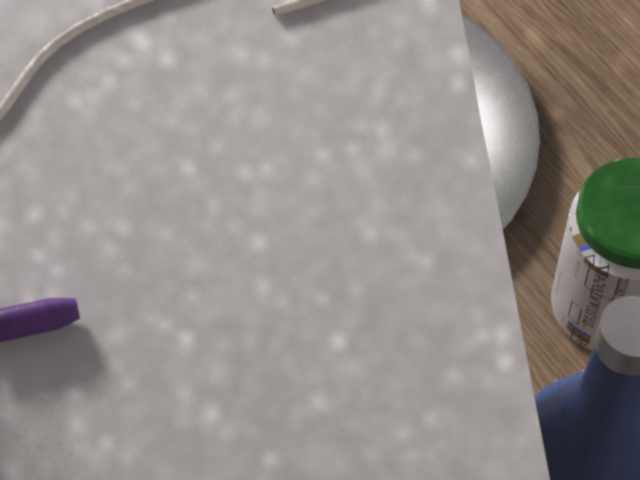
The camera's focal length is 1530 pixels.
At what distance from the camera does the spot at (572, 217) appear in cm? 92.8
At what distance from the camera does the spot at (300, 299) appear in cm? 44.8
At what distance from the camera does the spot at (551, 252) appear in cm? 103.4
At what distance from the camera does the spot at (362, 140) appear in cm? 47.9
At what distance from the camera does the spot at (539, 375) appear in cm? 98.4
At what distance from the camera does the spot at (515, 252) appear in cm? 103.4
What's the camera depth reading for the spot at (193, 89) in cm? 49.0
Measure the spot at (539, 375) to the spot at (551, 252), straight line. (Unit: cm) 9.5
